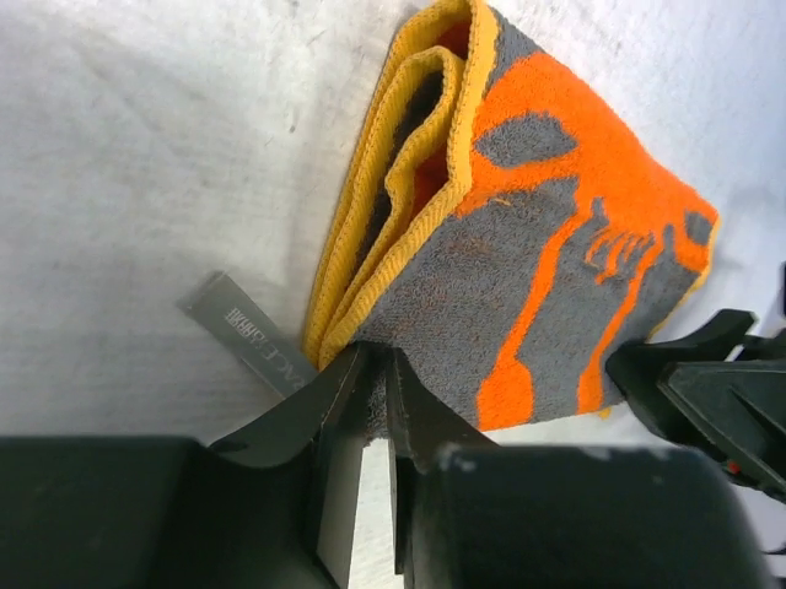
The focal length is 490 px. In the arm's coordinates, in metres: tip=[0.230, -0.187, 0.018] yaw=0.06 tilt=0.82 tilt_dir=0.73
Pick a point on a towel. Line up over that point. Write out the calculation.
Towel: pixel (511, 238)
Going straight down, the gripper lands at: (374, 355)
Offset right in the image ≈ 0.057 m
Offset up in the image ≈ 0.028 m
Image right, in the arm's axes = (cos(yaw), sin(yaw)) = (cos(0.06), sin(0.06)) = (0.998, 0.060)
Image up, in the arm's axes = (-sin(yaw), cos(yaw)) = (-0.060, 0.998)
Move = offset right × image right + offset up × image up = 0.057 × (0.998, 0.060) + 0.028 × (-0.060, 0.998) = (0.055, 0.031) m
Target = tip + move = (0.230, -0.187) + (0.055, 0.031) = (0.285, -0.156) m
Distance to move = √(0.055² + 0.031²) = 0.063 m
Lined up before moving (within 0.02 m)? 0.063 ≥ 0.02, so no
